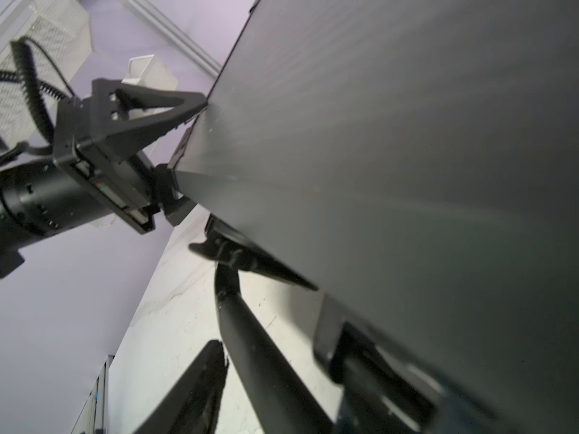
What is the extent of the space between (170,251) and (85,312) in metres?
0.23

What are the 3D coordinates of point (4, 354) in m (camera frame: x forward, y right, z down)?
(0.474, -0.563, 0.254)

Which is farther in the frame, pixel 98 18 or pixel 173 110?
pixel 98 18

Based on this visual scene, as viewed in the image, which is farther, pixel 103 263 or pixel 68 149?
pixel 103 263

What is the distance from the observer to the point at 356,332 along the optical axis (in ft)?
0.23

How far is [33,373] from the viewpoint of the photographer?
498mm

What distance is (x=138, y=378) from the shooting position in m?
0.35

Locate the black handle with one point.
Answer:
[261,357]

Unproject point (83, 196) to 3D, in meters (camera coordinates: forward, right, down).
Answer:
(0.196, -0.169, -0.016)

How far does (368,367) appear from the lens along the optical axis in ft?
0.21

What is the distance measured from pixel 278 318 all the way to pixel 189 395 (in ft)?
0.38

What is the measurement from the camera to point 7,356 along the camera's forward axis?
477 millimetres

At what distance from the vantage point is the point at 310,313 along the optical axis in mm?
158

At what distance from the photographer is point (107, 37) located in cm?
55.8

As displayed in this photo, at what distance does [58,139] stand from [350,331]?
0.750ft

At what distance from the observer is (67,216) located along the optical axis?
0.652 ft

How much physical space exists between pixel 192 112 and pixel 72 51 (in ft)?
1.59

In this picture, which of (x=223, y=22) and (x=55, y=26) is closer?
(x=55, y=26)
